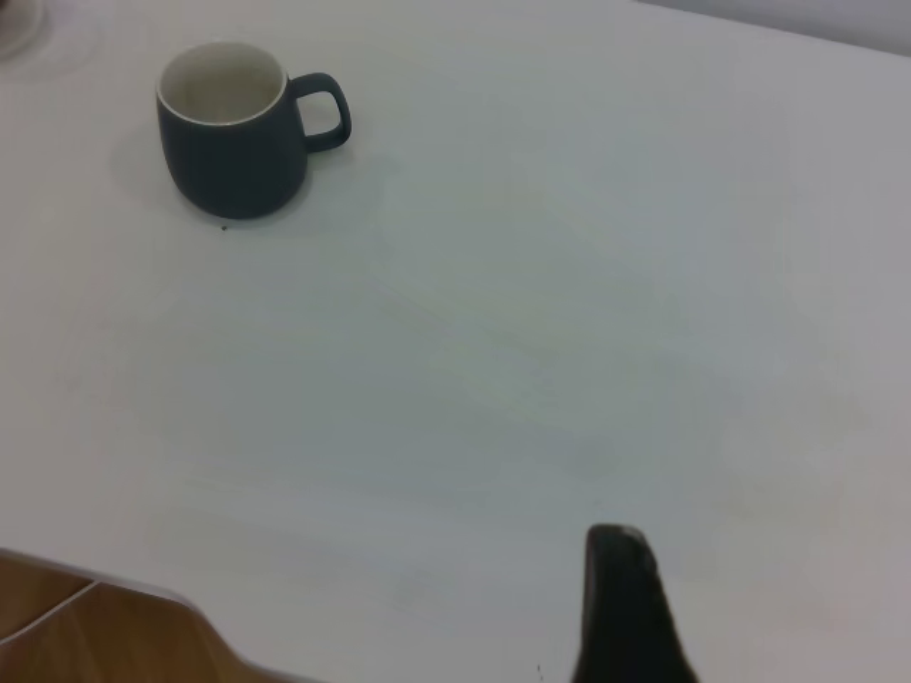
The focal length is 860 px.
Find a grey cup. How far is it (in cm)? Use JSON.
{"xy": [228, 157], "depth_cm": 54.1}
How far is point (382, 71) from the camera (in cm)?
67.5
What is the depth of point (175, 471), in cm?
49.9
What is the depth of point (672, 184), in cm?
62.6
